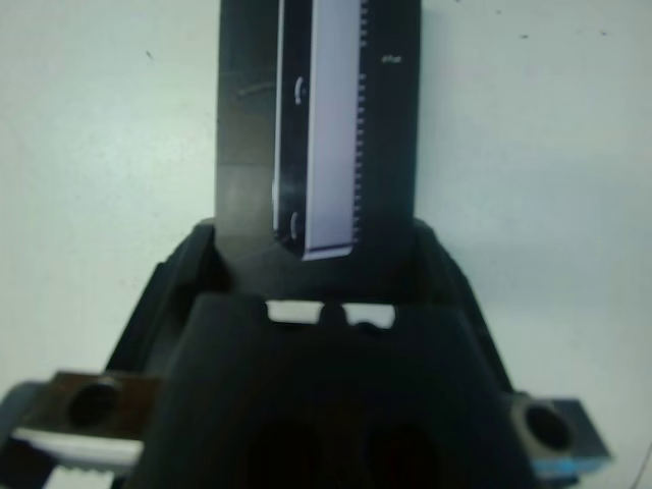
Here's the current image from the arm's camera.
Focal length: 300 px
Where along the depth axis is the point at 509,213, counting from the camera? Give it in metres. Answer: approximately 0.132m
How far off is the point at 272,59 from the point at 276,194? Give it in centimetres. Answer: approximately 4.1cm
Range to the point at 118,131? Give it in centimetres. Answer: approximately 13.0cm
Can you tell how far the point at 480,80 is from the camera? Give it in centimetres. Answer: approximately 12.6cm
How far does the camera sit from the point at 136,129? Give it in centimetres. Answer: approximately 13.0cm
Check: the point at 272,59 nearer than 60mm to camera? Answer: no
